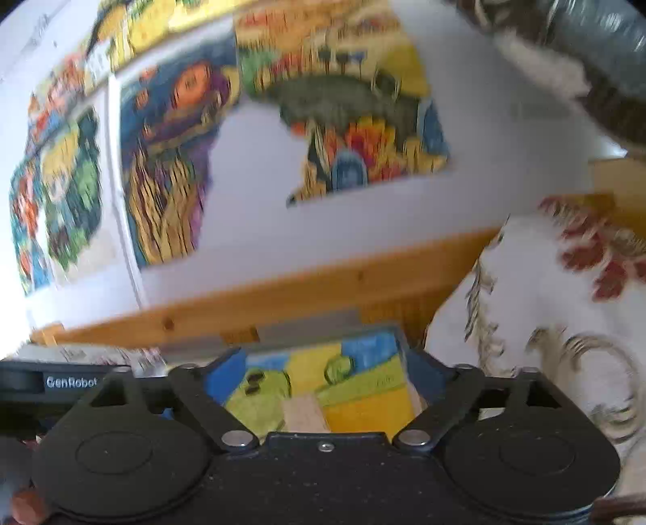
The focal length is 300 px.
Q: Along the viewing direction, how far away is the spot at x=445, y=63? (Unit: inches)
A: 13.4 in
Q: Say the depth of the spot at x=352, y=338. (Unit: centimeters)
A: 36.4 cm
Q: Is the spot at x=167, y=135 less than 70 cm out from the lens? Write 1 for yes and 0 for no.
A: 1
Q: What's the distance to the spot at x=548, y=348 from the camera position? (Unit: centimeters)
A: 15.7 cm
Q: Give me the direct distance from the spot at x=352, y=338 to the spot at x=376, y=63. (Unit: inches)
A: 15.2 in
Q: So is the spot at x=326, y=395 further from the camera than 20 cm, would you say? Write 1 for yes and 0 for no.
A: 1
